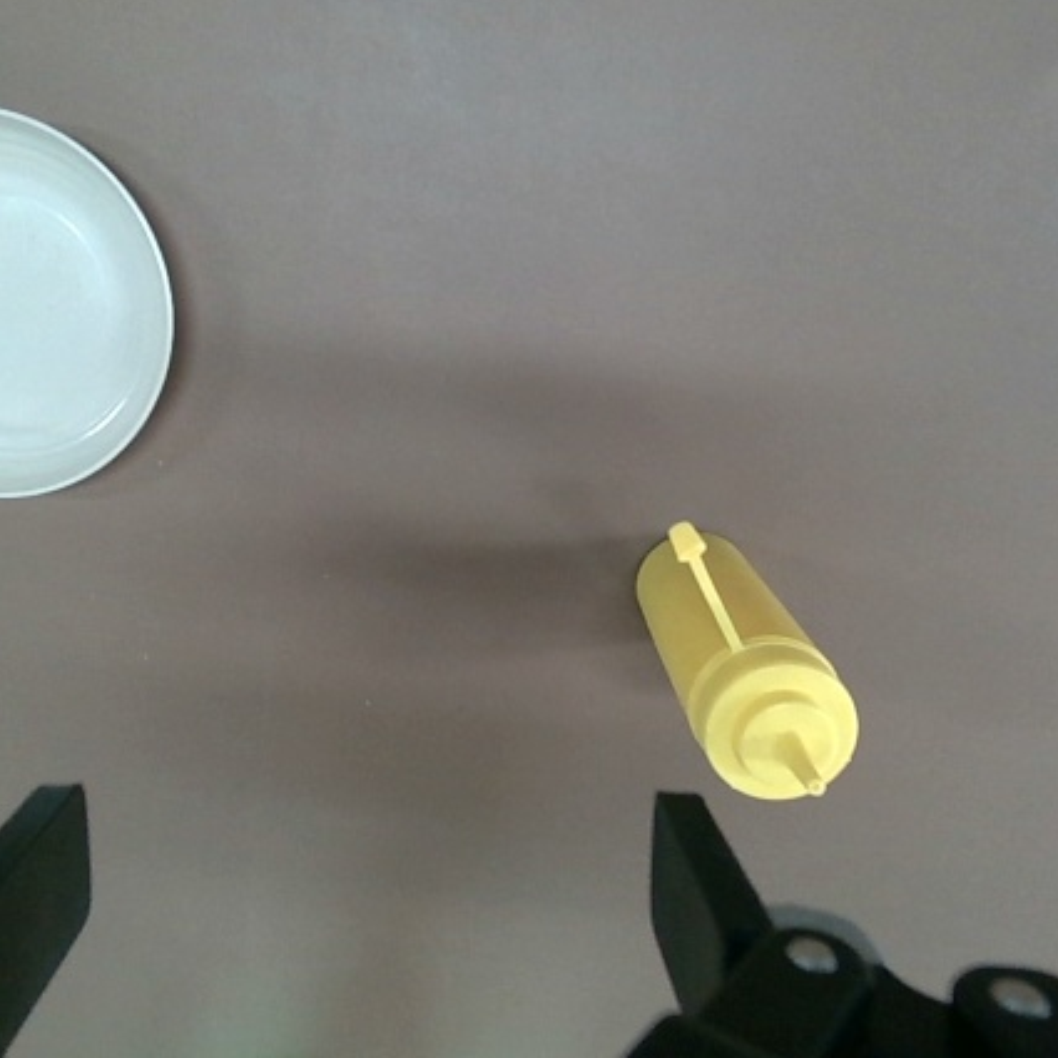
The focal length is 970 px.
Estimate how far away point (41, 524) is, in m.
0.544
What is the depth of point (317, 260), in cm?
50.3
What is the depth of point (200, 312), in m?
0.512
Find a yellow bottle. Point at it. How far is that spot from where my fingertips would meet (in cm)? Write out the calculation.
Where the fingertips would meet: at (378, 814), depth ~ 16.4 cm
Yellow bottle: at (770, 710), depth ~ 37.7 cm
Forward = object depth - fingertip depth = 37.7 - 16.4 = 21.3 cm
Right of the fingertips ~ 14.0 cm
Down from the fingertips ~ 3.7 cm
Total distance = sqrt(forward**2 + right**2 + down**2) = sqrt(21.3**2 + 14.0**2 + 3.7**2) = 25.8 cm
